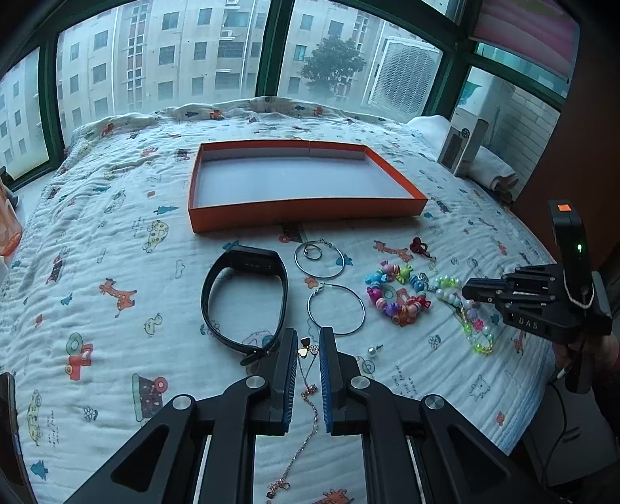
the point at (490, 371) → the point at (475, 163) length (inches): 22.9
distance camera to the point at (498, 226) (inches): 15.5
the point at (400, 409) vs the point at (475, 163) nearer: point at (400, 409)
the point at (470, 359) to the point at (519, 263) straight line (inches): 11.0
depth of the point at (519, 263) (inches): 12.5
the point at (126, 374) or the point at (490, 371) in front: point at (126, 374)
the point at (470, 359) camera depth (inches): 6.9
